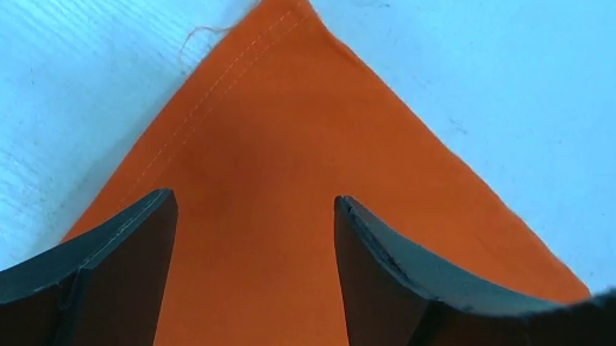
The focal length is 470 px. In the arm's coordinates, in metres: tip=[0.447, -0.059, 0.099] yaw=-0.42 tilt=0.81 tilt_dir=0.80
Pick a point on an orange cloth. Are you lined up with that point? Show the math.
Orange cloth: at (283, 125)
Spot straight below the gripper: (204, 164)
Error right in the image: about 0.040 m
Error up in the image: about 0.018 m
Image right, in the arm's axes = (cos(yaw), sin(yaw)) = (cos(-0.42), sin(-0.42)) = (0.913, -0.408)
Image up, in the arm's axes = (-sin(yaw), cos(yaw)) = (0.408, 0.913)
Move = error right * image right + error up * image up = 0.040 * (0.913, -0.408) + 0.018 * (0.408, 0.913) = (0.044, 0.000) m
New position = tip + move = (0.447, -0.059) + (0.044, 0.000) = (0.491, -0.059) m
Length of the move = sqrt(0.044^2 + 0.000^2) = 0.044 m
Lined up (within 0.02 m)? 0.044 >= 0.02, so no
